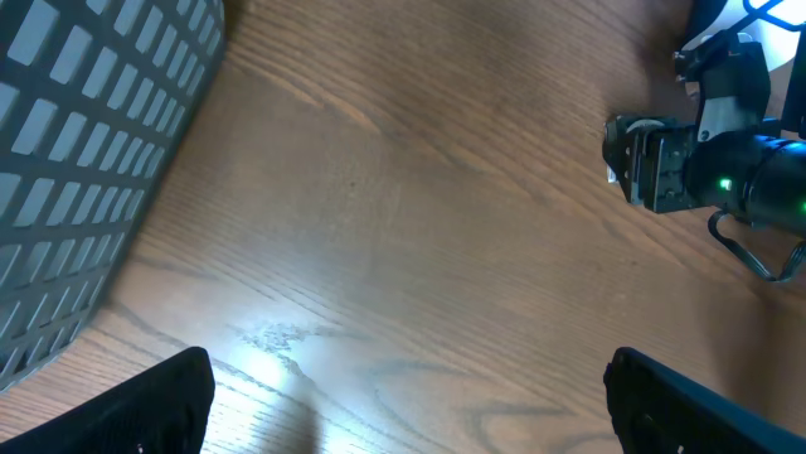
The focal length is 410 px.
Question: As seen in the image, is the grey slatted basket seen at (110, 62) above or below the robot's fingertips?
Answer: above

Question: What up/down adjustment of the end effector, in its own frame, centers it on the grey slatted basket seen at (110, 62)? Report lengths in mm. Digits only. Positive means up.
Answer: +57

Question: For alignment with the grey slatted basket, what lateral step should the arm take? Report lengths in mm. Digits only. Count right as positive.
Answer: -155

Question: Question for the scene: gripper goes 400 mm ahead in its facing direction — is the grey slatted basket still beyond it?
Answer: nope

